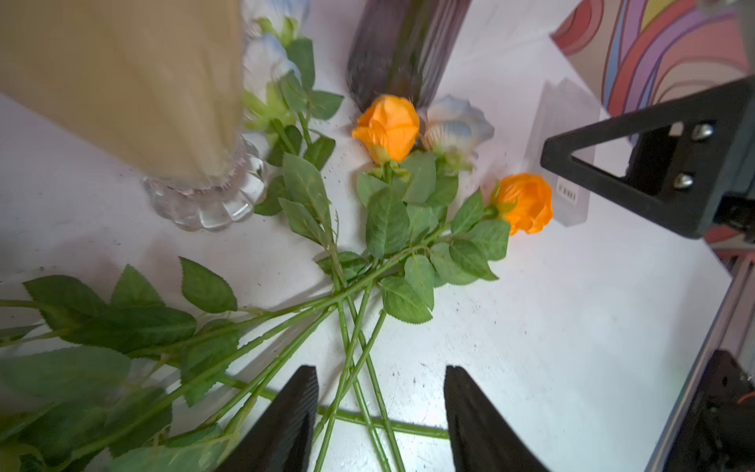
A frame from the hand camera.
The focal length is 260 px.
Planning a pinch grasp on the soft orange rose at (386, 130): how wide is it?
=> 55 millimeters.
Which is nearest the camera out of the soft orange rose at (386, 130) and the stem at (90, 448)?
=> The stem.
